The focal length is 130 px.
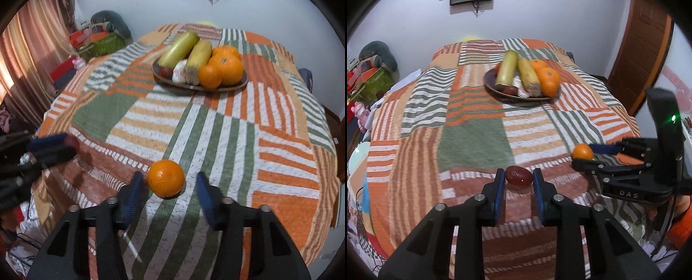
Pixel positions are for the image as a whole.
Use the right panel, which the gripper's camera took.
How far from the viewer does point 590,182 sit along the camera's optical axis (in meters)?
0.154

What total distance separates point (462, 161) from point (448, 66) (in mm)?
397

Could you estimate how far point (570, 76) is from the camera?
0.387 meters

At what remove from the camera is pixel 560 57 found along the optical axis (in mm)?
500

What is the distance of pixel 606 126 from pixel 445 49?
675mm

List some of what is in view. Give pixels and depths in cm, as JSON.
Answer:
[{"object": "red fruit", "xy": [518, 175], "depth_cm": 12.0}]

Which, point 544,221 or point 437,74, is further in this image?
point 437,74

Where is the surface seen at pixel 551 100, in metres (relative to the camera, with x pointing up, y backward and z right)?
(0.087, -0.285, 0.069)

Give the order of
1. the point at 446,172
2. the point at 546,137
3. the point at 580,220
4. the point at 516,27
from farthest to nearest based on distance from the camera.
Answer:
the point at 516,27 > the point at 546,137 > the point at 446,172 > the point at 580,220

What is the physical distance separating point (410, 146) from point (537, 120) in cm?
23.8

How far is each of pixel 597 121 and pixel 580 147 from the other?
0.133 meters

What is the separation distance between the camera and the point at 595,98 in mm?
327

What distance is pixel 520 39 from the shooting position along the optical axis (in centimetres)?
55.9

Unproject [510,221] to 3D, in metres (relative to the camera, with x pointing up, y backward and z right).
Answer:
(-0.087, -0.120, -0.010)

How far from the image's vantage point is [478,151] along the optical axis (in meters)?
0.184

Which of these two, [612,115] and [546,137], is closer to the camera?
[546,137]

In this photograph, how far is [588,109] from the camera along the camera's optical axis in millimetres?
290

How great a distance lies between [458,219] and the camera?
0.060 meters
